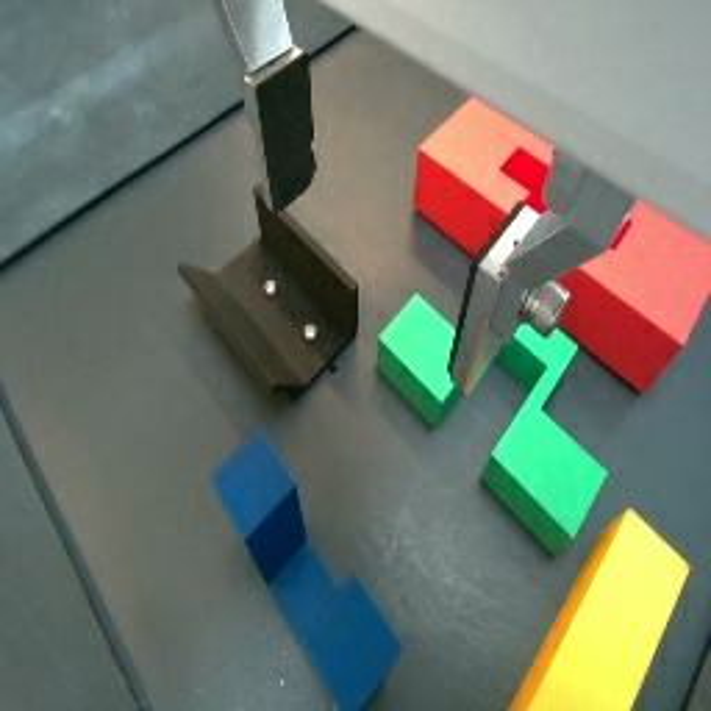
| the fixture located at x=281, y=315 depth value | 36.2 cm |
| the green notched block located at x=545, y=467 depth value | 27.9 cm |
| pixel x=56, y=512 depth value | 29.9 cm |
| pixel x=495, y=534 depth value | 29.1 cm |
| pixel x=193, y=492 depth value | 30.4 cm |
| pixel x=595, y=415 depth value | 32.8 cm |
